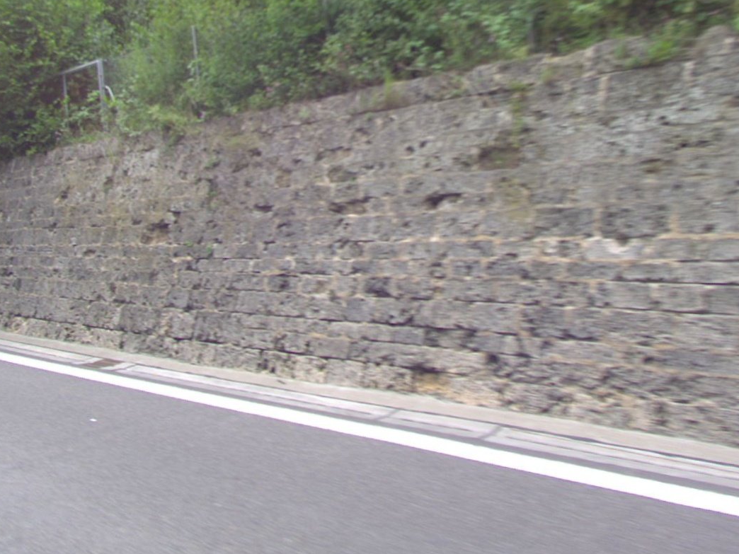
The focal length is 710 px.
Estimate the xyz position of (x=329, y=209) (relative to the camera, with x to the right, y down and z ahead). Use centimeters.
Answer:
(-45, -73, 770)

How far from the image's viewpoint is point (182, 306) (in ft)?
29.1

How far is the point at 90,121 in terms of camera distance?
475 inches

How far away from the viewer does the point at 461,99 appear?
6976mm

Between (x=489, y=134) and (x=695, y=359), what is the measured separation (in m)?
2.64

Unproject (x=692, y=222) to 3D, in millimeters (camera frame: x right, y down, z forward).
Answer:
(2401, -404, 5442)

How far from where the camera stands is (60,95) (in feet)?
41.9

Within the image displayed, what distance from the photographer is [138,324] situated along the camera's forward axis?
368 inches

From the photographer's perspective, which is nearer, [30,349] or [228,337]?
[228,337]

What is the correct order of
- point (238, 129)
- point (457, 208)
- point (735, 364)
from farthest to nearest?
point (238, 129) > point (457, 208) > point (735, 364)

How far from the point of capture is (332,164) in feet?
25.7

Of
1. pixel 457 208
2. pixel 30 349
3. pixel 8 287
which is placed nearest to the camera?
pixel 457 208

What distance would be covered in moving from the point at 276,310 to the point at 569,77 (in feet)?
12.5

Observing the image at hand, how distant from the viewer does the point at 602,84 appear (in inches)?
241

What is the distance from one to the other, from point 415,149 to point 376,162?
1.66 feet

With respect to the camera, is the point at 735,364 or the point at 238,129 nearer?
the point at 735,364

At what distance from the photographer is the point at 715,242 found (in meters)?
5.34

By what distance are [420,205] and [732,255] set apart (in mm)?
2768

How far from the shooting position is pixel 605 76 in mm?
6079

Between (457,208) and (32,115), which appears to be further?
(32,115)

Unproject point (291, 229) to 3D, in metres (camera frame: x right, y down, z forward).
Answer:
(-0.89, -0.52, 7.97)

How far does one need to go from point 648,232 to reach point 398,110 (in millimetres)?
2940

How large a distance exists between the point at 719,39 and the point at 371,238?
346cm
